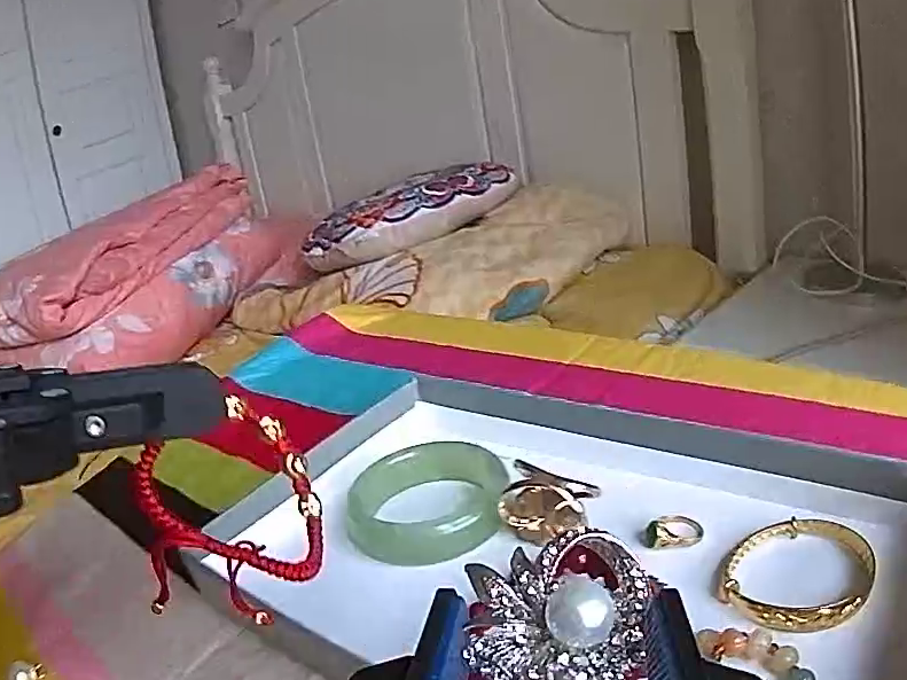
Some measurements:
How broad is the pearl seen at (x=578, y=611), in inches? Approximately 0.5 inches.
